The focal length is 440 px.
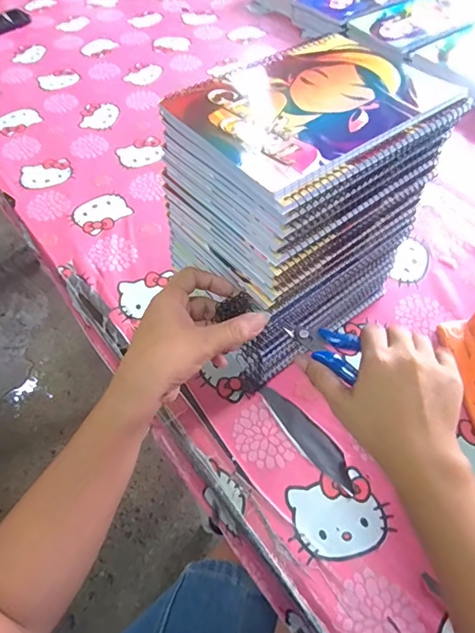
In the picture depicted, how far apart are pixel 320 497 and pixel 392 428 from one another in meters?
0.130

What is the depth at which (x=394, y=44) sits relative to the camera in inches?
33.09

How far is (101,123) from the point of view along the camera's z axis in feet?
2.582

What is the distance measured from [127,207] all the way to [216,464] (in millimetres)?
403

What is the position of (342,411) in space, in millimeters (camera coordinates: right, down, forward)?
(78, 71, 330)

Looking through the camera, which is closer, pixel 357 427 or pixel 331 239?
pixel 357 427

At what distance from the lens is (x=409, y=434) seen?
299 mm

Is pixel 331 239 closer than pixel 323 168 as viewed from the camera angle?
No

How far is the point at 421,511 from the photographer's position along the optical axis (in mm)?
286

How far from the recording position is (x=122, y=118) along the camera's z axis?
2.626ft

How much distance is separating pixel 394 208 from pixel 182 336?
0.228 m

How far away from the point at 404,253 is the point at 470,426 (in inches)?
9.41

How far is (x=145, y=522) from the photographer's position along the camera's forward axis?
117.8 cm

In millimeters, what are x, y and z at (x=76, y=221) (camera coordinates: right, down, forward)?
(-230, -135, 638)

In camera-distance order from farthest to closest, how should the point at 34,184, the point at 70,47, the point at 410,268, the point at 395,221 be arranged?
the point at 70,47 > the point at 34,184 > the point at 410,268 > the point at 395,221

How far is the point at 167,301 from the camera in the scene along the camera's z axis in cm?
33.9

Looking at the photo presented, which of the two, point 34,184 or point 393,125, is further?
point 34,184

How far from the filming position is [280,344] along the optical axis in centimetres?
43.2

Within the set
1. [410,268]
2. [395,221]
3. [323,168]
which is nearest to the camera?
[323,168]

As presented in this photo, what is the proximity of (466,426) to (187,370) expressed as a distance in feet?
0.945

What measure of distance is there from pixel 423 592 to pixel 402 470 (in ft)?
0.432

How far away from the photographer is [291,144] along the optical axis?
0.323 m

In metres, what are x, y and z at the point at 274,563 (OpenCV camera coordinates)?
(0.030, 0.205, 0.362)
